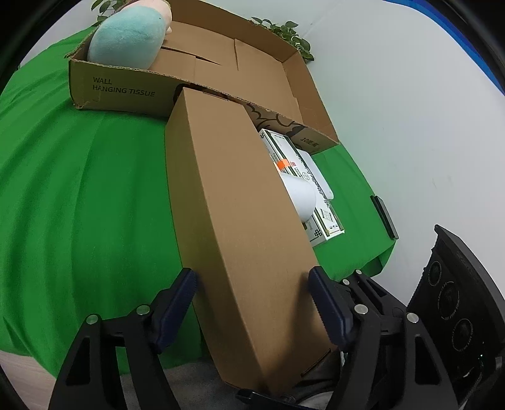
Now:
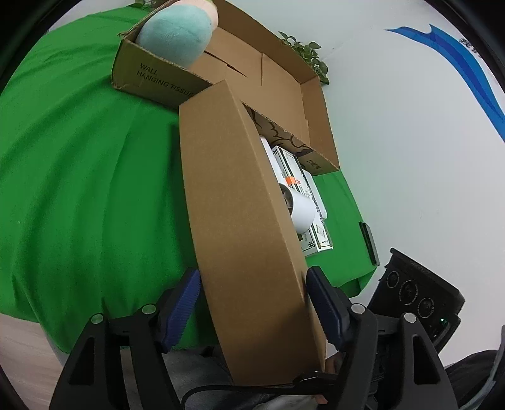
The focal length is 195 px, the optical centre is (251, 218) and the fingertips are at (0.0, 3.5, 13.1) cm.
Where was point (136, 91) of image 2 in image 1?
[98, 105]
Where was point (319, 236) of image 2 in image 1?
[326, 221]
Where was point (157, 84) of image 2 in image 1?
[115, 93]
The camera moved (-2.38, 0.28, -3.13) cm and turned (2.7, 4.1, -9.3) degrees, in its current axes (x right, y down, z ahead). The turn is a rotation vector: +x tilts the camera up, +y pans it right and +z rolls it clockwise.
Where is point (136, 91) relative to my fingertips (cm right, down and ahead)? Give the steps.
Match in image 1: (98, 105)
Lens distortion: too large to triangulate
Depth by eye ≈ 16.6 cm
Right of the camera ≈ -13.9 cm
Down from the camera ≈ -15.4 cm
Offset = (right, down, depth) - fingertips = (-13.9, -15.4, 16.6) - (0.0, 3.5, 13.1) = (-13.9, -18.9, 3.5) cm
Would the fingertips close on that exact spot? no
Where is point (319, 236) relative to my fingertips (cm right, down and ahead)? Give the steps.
Match in image 1: (326, 221)
Lens distortion: small
Without the rotation = (326, 221) rotated by (-2.7, -4.1, 9.3) degrees = (308, 241)
Parallax in x = 308 - 319 = -11 px
Pixels from centre = 308 - 251 = 57 px
Depth = (focal length · move right - pixels from centre · move ahead) / parallax = (195 · (-2.38) - 57 · (-3.13)) / (-11) = (-464.1 - (-178.41)) / (-11) = -285.69 / (-11) = 26.0 cm
Right of the camera ≈ 9.5 cm
Down from the camera ≈ 2.5 cm
Offset = (right, down, depth) - fingertips = (9.5, 2.5, 26.0) - (0.0, 3.5, 13.1) = (9.5, -1.0, 12.9) cm
Would the fingertips close on that exact spot? no
